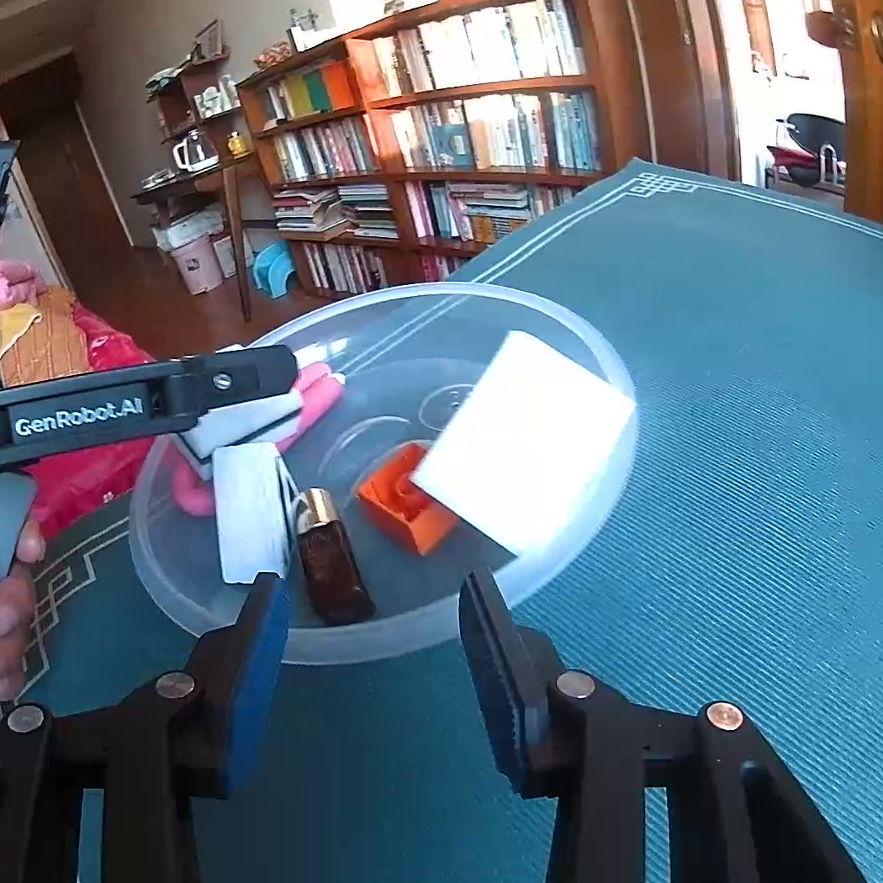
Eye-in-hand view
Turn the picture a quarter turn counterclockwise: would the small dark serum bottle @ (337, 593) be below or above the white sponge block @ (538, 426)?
below
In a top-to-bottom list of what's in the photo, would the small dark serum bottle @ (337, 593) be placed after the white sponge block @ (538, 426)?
yes
